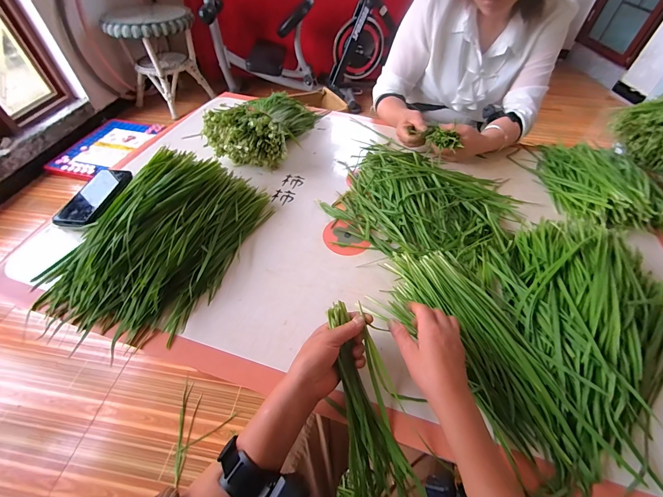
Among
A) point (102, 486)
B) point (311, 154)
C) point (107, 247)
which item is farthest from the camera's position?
point (102, 486)

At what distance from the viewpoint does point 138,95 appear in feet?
7.481

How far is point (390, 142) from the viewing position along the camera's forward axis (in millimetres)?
809

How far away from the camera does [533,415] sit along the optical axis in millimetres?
376

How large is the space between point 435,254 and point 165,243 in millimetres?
452

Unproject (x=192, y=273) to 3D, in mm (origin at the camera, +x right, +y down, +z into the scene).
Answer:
(-225, 41, 485)

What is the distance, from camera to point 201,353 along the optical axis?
110.6 cm

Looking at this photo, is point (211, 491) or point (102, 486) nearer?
point (211, 491)

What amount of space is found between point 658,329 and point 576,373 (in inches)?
6.67

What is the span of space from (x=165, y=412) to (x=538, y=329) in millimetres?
1115

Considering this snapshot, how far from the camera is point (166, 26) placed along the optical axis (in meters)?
1.886

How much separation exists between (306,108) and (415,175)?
463 millimetres

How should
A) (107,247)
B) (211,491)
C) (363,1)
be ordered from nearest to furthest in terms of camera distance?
(211,491)
(107,247)
(363,1)

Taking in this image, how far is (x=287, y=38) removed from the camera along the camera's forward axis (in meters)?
2.189

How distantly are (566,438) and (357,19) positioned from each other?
253.6 cm

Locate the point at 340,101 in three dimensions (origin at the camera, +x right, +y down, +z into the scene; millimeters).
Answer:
(59, -931, 1896)

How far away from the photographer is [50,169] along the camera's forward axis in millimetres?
1657

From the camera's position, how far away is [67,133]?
182.5 cm

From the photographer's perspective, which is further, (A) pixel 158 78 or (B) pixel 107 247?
(A) pixel 158 78

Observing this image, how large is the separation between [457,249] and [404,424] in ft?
1.016

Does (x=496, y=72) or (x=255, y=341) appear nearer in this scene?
(x=255, y=341)

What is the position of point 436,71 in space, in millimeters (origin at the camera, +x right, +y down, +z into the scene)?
(289, -488, 821)

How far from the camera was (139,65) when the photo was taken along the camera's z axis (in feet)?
6.964
